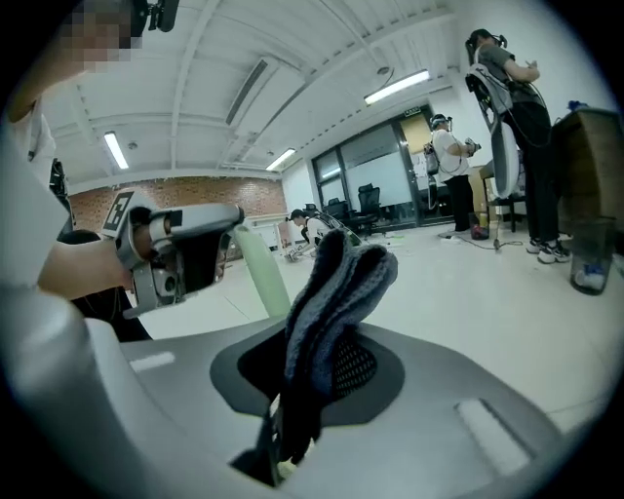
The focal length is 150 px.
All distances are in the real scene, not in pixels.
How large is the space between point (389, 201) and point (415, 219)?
2.433ft

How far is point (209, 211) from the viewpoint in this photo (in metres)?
0.14

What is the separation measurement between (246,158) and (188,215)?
14.896 feet

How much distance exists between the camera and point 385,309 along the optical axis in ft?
1.73

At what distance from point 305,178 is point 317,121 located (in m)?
1.76

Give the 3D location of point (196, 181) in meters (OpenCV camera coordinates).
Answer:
(-3.101, -1.666, 3.151)

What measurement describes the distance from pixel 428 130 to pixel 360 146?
1686 millimetres

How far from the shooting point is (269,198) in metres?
4.75

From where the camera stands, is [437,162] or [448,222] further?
[448,222]

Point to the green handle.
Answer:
(261, 278)

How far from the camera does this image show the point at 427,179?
8.056ft

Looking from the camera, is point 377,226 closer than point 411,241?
No

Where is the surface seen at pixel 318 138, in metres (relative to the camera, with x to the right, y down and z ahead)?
(0.150, -2.873, 3.514)

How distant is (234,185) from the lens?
154.74 inches

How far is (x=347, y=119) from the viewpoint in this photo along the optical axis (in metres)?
2.84

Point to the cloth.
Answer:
(333, 293)

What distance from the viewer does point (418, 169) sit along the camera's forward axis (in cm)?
252.2

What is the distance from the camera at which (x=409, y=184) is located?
2762 mm
